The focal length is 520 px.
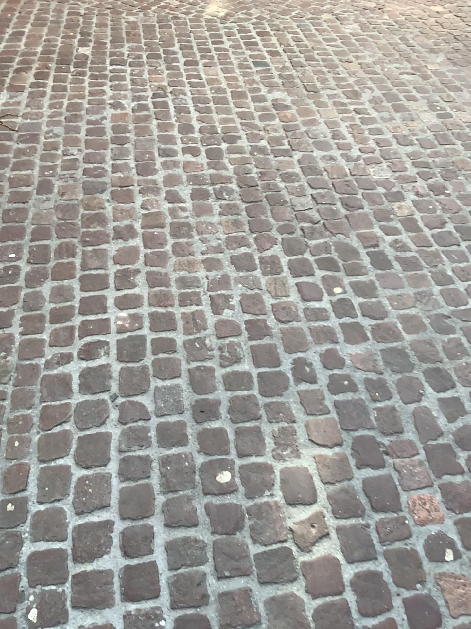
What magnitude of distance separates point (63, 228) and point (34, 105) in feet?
3.24

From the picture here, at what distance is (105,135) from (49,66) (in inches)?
32.1

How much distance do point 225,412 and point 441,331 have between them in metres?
0.82

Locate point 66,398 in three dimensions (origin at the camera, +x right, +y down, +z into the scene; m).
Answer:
(-0.50, 0.25, 1.55)

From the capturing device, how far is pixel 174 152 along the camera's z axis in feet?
7.94

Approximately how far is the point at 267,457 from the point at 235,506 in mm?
165

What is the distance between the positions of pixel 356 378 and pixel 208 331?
0.50 m

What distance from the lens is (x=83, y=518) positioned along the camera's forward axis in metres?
1.33

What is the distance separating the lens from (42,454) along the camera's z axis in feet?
4.71

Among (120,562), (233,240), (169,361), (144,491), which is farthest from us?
(233,240)

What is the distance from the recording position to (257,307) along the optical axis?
182 cm

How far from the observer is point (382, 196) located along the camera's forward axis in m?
2.30

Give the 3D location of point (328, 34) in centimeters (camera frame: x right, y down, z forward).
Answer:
(63, -189, 357)

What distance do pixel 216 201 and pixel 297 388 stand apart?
952 millimetres

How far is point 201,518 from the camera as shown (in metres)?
1.34

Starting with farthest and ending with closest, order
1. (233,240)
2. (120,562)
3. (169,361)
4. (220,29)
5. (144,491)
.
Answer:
(220,29) → (233,240) → (169,361) → (144,491) → (120,562)

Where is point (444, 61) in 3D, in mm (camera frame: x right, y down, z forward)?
(1324, -1602, 3346)

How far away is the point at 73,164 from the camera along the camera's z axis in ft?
7.50

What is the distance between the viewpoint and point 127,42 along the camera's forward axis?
3.23 metres

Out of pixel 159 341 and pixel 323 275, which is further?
pixel 323 275

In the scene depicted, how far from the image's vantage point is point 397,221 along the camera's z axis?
7.19 feet

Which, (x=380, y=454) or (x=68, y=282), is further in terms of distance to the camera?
(x=68, y=282)

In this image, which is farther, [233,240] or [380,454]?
[233,240]
